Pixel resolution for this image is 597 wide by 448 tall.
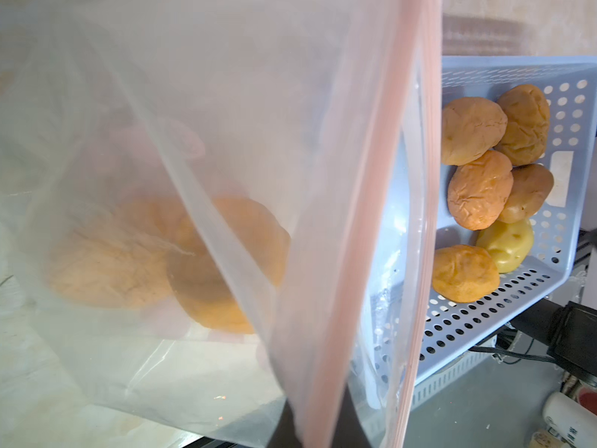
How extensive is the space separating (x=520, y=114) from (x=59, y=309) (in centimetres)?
46.6

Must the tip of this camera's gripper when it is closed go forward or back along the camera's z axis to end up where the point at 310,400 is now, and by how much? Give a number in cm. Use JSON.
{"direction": "back", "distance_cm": 2.9}

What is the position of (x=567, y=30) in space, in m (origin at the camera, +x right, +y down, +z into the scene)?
(0.406, -0.272, 0.339)

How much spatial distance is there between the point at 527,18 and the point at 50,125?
1.676 ft

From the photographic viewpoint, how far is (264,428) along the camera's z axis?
251mm

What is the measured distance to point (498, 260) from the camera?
31.5cm

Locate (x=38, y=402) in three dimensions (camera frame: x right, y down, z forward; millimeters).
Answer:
(-181, 117, 192)

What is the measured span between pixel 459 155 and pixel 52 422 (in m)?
0.396

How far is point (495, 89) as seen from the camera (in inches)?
11.05

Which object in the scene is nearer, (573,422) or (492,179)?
(492,179)

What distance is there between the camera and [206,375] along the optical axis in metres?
0.226

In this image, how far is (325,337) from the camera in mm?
94

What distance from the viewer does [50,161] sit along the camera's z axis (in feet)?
0.540

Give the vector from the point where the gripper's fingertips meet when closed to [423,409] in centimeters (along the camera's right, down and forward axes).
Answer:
(18.7, 22.1, 28.7)

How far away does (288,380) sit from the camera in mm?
76

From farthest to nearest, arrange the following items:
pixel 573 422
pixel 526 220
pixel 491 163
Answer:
pixel 573 422, pixel 526 220, pixel 491 163

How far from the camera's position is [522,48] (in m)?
0.307

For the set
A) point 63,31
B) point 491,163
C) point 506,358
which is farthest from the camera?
point 506,358

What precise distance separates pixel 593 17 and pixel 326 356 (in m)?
0.643

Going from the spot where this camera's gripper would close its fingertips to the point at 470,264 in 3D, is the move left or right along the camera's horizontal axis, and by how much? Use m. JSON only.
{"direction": "right", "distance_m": 0.194}

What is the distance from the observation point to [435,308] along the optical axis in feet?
1.003

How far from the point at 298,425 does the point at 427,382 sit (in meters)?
0.411

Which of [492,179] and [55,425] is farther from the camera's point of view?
[492,179]

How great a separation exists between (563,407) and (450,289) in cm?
63.2

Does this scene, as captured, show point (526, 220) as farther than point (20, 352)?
Yes

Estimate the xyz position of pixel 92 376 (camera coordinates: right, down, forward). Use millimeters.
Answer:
(-152, 105, 201)

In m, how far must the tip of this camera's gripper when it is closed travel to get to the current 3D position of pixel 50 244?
0.184
